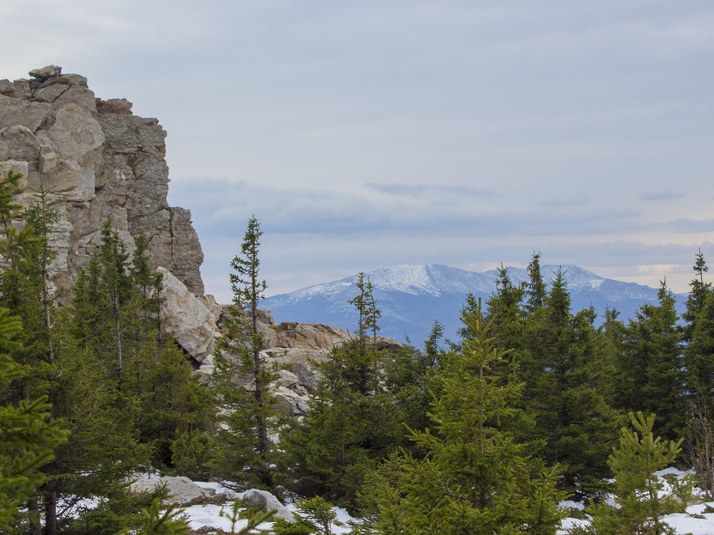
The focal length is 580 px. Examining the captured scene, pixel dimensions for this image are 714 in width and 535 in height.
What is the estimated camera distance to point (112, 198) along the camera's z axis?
2855 inches

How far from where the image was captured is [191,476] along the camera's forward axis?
27.4m

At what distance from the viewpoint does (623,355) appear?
3460cm

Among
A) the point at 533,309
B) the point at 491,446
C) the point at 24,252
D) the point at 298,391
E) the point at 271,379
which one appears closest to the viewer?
the point at 24,252

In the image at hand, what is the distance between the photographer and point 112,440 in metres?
14.5

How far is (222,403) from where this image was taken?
27.1 m

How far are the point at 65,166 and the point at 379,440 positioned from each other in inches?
2116

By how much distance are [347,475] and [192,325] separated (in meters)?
36.9

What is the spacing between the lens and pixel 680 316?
33.3 m

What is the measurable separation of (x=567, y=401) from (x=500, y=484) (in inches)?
703

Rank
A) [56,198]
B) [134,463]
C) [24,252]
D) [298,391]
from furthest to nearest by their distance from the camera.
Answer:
[56,198] → [298,391] → [134,463] → [24,252]

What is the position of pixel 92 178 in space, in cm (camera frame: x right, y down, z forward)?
(-2856, -967, 6710)

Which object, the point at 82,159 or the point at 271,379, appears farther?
the point at 82,159

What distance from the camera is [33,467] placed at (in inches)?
175

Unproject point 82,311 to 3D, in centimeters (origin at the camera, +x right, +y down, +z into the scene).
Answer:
(-1277, 210, 2886)

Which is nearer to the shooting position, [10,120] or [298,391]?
[298,391]

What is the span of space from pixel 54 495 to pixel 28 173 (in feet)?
176

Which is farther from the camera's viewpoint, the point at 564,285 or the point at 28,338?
the point at 564,285

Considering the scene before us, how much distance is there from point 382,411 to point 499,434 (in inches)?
645

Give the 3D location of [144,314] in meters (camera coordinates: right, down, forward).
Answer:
(-17.30, 3.96, 50.05)

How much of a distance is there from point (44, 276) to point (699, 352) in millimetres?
32257

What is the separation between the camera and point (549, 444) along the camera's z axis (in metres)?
23.7

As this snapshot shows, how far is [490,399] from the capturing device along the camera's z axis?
830cm
